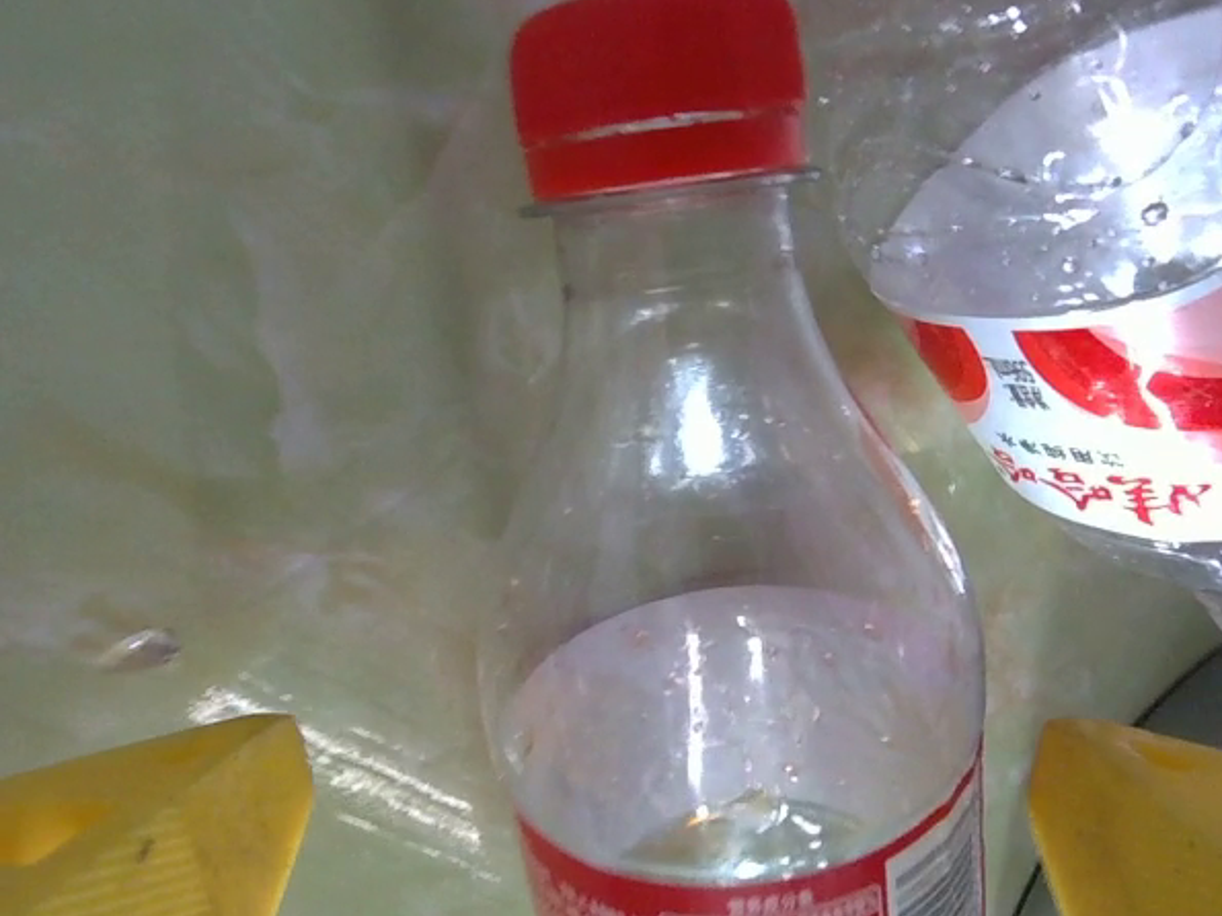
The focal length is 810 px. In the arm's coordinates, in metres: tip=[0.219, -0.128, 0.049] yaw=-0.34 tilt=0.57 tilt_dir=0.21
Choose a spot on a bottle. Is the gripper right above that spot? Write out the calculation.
Bottle: pixel (732, 697)
Going straight down, the gripper lands at: (666, 707)
Gap right in the image ≈ 0.000 m
Gap up in the image ≈ 0.008 m
Image right, in the arm's axes = (cos(yaw), sin(yaw)) = (cos(-0.34), sin(-0.34)) = (0.943, -0.333)
Image up, in the arm's axes = (-sin(yaw), cos(yaw)) = (0.333, 0.943)
Move = gap right × image right + gap up × image up = 0.000 × (0.943, -0.333) + 0.008 × (0.333, 0.943) = (0.003, 0.008) m
New position = tip + move = (0.219, -0.128) + (0.003, 0.008) = (0.222, -0.120) m
Distance to move = √(0.003² + 0.008²) = 0.009 m
Lined up (within 0.02 m)? 0.009 < 0.02, so yes
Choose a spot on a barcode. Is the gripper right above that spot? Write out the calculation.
Barcode: pixel (937, 892)
Going straight down, the gripper lands at: (666, 707)
Gap right in the image ≈ 0.025 m
Gap up in the image ≈ -0.020 m
Image right, in the arm's axes = (cos(yaw), sin(yaw)) = (cos(-0.34), sin(-0.34)) = (0.943, -0.333)
Image up, in the arm's axes = (-sin(yaw), cos(yaw)) = (0.333, 0.943)
Move = gap right × image right + gap up × image up = 0.025 × (0.943, -0.333) + (-0.020) × (0.333, 0.943) = (0.017, -0.027) m
New position = tip + move = (0.219, -0.128) + (0.017, -0.027) = (0.236, -0.155) m
Distance to move = √(0.017² + (-0.027)²) = 0.032 m
Lined up (within 0.02 m)? 0.032 ≥ 0.02, so no
